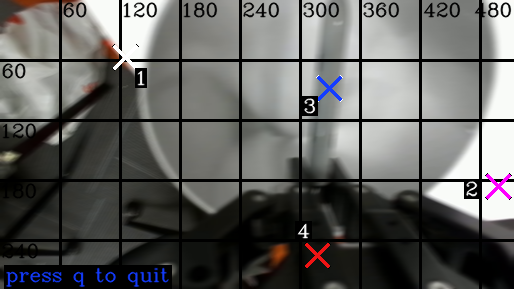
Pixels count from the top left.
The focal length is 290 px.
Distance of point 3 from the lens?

Point 3 sits about 133 mm away.

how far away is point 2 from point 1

They're about 324 mm apart.

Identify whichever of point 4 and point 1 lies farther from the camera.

I'd go with point 1.

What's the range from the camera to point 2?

About 261 mm from the camera.

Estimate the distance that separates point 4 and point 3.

Best guess: 78 mm.

